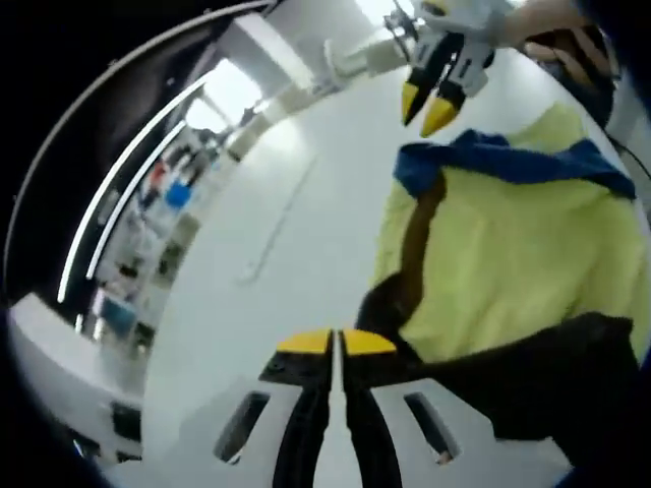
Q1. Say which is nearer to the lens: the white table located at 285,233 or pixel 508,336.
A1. pixel 508,336

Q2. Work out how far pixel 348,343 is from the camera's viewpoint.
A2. 0.09 metres

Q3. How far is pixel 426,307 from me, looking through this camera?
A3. 0.16 metres

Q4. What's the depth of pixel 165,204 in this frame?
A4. 1.67 metres

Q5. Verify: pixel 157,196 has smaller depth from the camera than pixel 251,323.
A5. no

